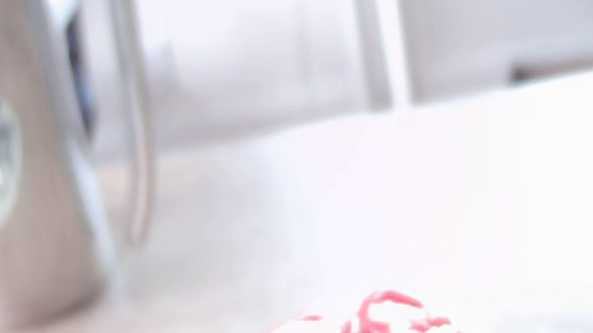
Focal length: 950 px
(1) I want the one farther from the camera, the surface at (47, 111) or the surface at (489, 123).
Solution: the surface at (489, 123)
(2) Pick the nearer of the surface at (302, 259) and the surface at (529, 130).
Solution: the surface at (302, 259)
(3) distance from camera to the surface at (229, 319)? Round it.
Solution: roughly 43 cm
(4) How far does the camera sit from the surface at (109, 186)? Round it.
Solution: roughly 58 cm
(5) distance camera the surface at (208, 295)
Round it.
Solution: roughly 46 cm
